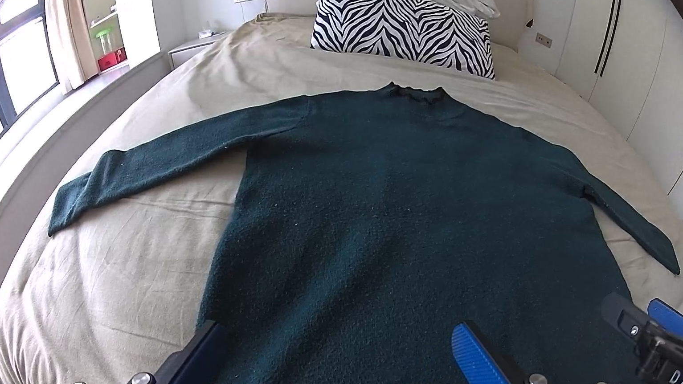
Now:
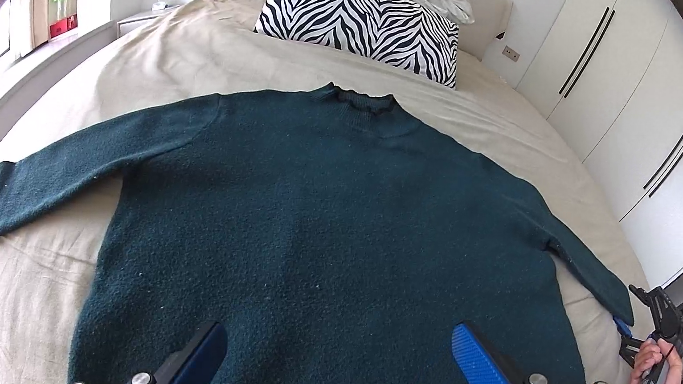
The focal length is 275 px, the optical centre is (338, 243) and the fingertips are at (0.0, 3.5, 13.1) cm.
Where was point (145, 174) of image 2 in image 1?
[266, 146]
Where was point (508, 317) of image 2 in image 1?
[553, 237]
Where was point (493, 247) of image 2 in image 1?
[536, 190]
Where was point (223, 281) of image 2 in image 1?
[341, 207]
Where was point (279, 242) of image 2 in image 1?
[377, 183]
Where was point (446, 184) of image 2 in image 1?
[493, 149]
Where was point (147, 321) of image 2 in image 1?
[284, 233]
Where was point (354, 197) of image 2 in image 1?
[425, 158]
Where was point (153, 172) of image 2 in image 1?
[273, 144]
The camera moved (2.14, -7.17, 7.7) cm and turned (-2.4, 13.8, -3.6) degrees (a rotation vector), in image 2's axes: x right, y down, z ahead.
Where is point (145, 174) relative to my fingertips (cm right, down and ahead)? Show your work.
Same point in image 1: (266, 146)
Lens distortion: too large to triangulate
Depth: about 19.1 cm
Right of the camera: about -16.8 cm
Down from the camera: about -6.0 cm
From the fingertips = (right, down, depth) - fingertips = (-16.8, -6.0, 19.1) - (0.0, 3.5, 13.1) = (-16.8, -9.5, 6.0) cm
Would the fingertips close on that exact spot? no
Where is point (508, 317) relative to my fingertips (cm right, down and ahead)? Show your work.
Same point in image 1: (553, 237)
Lens distortion: too large to triangulate
Depth: about 22.1 cm
Right of the camera: about 16.3 cm
Down from the camera: about 7.1 cm
From the fingertips = (right, down, depth) - fingertips = (16.3, 7.1, 22.1) - (0.0, 3.5, 13.1) = (16.3, 3.6, 9.0) cm
Would the fingertips close on that exact spot? no
